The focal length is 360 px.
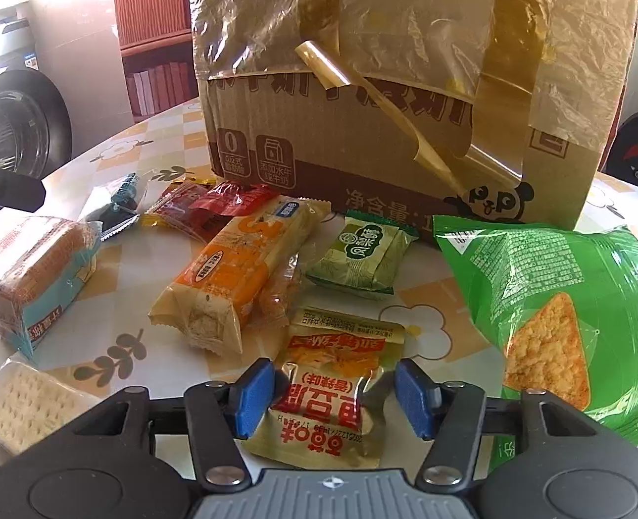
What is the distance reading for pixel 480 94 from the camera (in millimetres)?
154

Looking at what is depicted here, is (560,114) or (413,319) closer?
(560,114)

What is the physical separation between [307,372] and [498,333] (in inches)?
3.22

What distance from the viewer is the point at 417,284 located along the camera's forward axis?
0.697ft

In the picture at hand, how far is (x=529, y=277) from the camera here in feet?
0.417

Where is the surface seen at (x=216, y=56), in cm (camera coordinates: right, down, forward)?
(-7.7, -15.1, 23.7)

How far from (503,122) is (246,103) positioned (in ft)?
0.591

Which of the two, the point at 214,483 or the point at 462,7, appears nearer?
the point at 214,483

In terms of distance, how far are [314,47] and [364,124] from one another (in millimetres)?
64

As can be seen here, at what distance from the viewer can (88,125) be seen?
3.372 ft

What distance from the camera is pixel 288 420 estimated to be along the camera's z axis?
13.8 centimetres

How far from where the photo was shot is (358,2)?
0.542 ft

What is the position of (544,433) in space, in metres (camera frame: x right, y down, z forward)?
(0.047, 0.036, 0.061)

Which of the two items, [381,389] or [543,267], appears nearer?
[543,267]

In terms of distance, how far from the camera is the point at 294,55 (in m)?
0.203

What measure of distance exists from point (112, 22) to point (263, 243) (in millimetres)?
1125

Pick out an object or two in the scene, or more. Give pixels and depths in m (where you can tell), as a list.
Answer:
- small green pack [365, 260]: 0.201 m
- cracker pack [29, 406]: 0.127 m
- green chips bag [573, 319]: 0.110 m
- orange bar pack [236, 275]: 0.180 m
- box [385, 100]

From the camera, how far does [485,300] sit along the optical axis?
0.154 m
